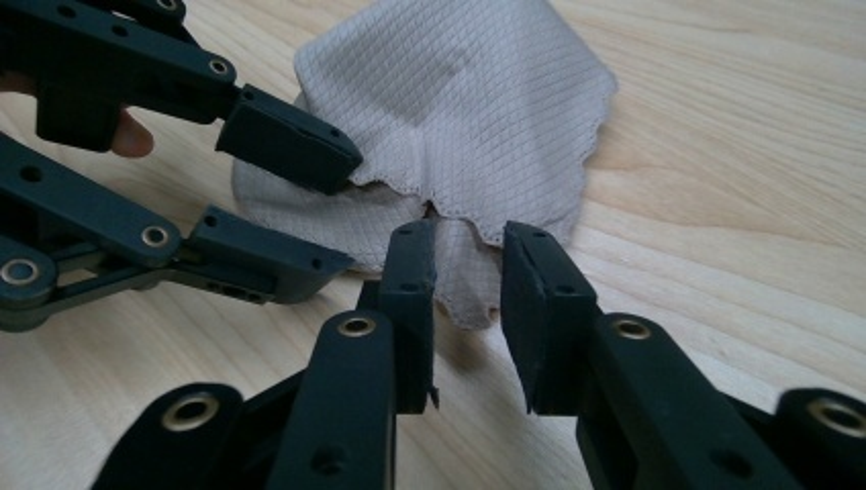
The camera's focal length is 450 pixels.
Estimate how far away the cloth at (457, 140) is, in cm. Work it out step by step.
Real size ≈ 10.3 cm
Edges: (297, 58), (578, 203)
Size in the image = √((578 - 297)² + (203 - 58)²) = 316 px
Distance from the camera = focal length × real size / size in the image = 450 × 10.3 / 316 = 14.7 cm
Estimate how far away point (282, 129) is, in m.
0.131
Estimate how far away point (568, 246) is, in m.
0.139
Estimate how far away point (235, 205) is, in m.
0.159
